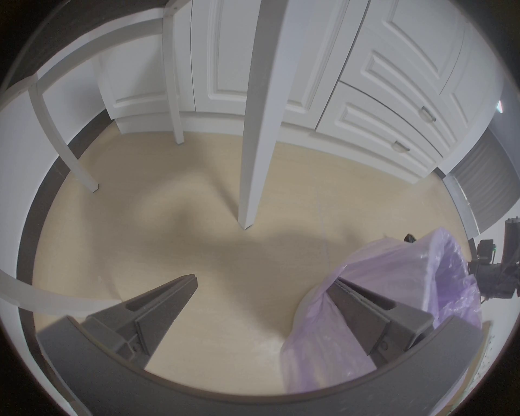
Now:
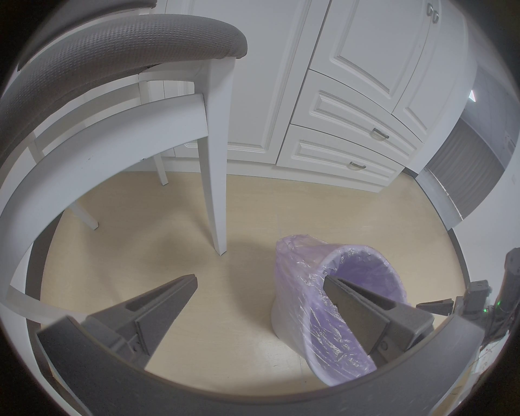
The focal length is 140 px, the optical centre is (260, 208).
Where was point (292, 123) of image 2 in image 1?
[341, 81]
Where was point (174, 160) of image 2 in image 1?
[194, 116]
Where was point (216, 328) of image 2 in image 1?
[231, 327]
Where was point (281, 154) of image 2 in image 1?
[323, 118]
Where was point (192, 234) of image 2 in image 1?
[209, 200]
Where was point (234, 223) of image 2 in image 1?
[264, 191]
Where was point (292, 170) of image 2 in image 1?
[332, 140]
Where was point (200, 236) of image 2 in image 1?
[219, 203]
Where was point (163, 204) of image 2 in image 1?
[177, 164]
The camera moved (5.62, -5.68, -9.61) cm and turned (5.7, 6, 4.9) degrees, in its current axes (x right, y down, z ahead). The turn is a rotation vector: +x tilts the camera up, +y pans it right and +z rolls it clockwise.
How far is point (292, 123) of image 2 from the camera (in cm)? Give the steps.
Match in image 1: (341, 81)
Lens distortion: too large to triangulate
Depth by eye ≈ 42.0 cm
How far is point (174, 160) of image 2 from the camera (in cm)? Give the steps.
Match in image 1: (194, 116)
Lens distortion: too large to triangulate
Depth by eye ≈ 49.8 cm
